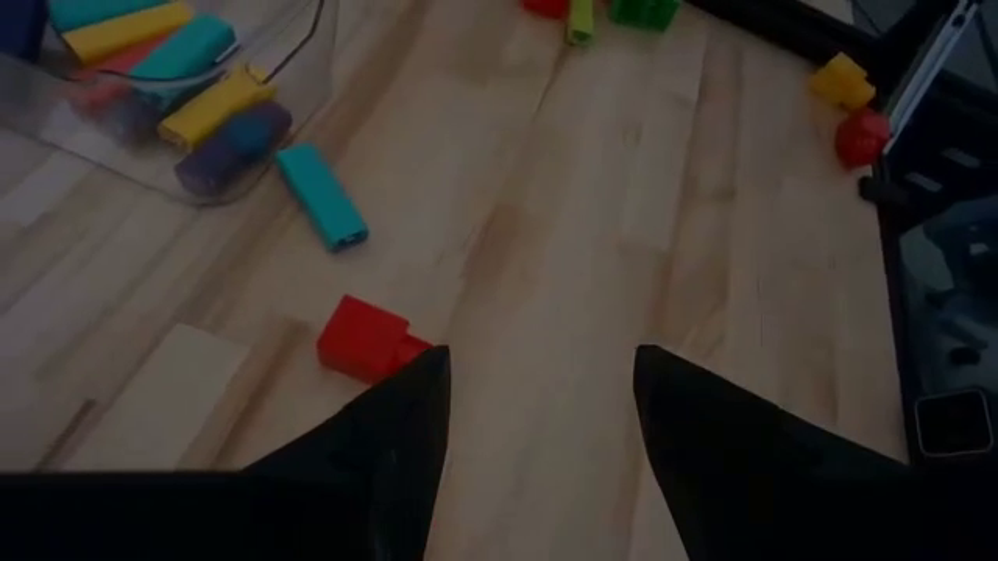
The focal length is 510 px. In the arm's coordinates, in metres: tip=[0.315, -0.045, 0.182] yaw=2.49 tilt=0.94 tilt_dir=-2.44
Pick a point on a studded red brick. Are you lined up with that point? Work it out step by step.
Studded red brick: pixel (362, 337)
Spot straight below the gripper: (422, 504)
Offset right in the picture ≈ -0.042 m
Offset up in the picture ≈ 0.073 m
Picture right, in the arm's axes = (cos(yaw), sin(yaw)) = (cos(2.49), sin(2.49)) = (-0.795, 0.606)
Picture up, in the arm's axes = (-sin(yaw), cos(yaw)) = (-0.606, -0.795)
Move = offset right × picture right + offset up × picture up = -0.042 × (-0.795, 0.606) + 0.073 × (-0.606, -0.795) = (-0.011, -0.083) m
New position = tip + move = (0.315, -0.045) + (-0.011, -0.083) = (0.304, -0.128) m
Distance to move = √((-0.011)² + (-0.083)²) = 0.084 m
Lined up (within 0.02 m)? 0.084 ≥ 0.02, so no
